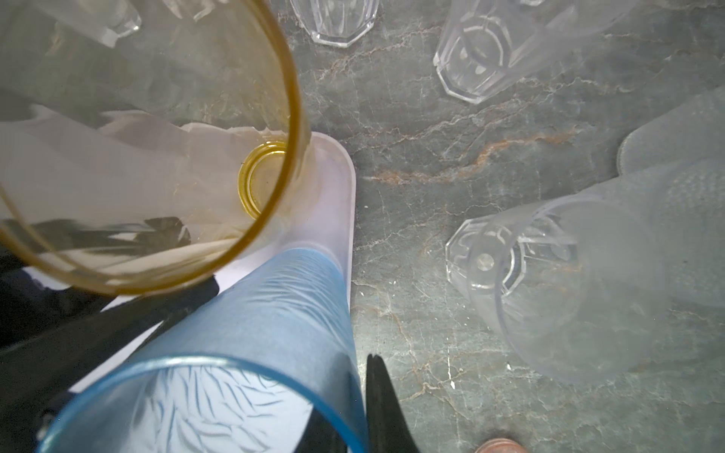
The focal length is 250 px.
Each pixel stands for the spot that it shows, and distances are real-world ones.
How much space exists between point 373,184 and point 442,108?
0.08 metres

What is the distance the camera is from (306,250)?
0.647 ft

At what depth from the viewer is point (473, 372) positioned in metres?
0.21

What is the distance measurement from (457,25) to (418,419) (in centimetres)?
30.1

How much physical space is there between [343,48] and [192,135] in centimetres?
13.5

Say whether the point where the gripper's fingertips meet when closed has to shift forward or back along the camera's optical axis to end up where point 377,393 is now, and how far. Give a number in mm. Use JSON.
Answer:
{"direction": "back", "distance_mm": 22}

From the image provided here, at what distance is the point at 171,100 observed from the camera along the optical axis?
199 millimetres

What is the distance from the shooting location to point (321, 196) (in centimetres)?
20.2

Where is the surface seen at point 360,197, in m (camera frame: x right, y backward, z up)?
(0.005, -0.204, 0.020)

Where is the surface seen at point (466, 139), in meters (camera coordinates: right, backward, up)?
(0.091, -0.205, 0.065)

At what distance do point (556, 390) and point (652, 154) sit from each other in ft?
0.65

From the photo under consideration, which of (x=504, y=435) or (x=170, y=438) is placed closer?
(x=170, y=438)

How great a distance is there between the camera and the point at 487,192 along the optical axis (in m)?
0.21

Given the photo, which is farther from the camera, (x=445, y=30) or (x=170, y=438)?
(x=445, y=30)

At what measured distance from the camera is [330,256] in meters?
0.20

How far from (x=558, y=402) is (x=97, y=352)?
30.2 centimetres

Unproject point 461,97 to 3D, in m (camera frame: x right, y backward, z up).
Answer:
(0.087, -0.204, 0.095)

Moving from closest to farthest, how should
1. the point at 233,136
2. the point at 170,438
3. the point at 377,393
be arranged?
the point at 377,393 → the point at 170,438 → the point at 233,136

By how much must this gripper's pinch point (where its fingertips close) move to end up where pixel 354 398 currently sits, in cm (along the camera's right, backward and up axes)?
(0.1, 1.9, 0.2)

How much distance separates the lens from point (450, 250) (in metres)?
0.21

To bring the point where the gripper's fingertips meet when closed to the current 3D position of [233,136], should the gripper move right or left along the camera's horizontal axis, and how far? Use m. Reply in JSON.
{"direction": "left", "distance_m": 0.094}

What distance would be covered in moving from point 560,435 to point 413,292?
16.8 cm

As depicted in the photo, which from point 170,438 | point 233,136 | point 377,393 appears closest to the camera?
point 377,393

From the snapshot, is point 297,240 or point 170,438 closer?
point 170,438

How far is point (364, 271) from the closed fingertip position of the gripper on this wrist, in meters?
0.11

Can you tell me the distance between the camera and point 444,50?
7.98 inches

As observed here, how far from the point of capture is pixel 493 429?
8.29 inches
